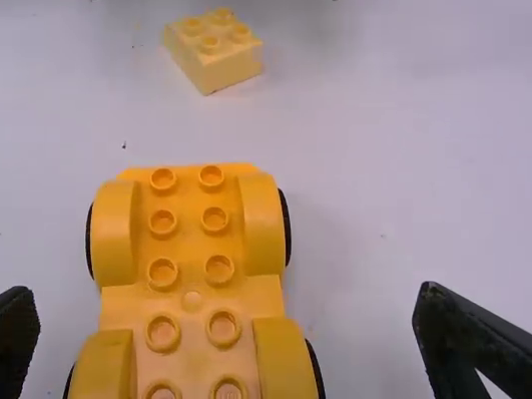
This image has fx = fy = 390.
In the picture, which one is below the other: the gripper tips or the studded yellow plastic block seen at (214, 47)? The gripper tips.
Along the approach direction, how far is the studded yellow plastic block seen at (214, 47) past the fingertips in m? 0.115 m.
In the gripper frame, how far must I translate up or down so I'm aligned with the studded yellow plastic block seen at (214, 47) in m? Up 0.042 m.
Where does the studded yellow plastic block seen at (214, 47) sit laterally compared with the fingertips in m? Left 0.004 m.
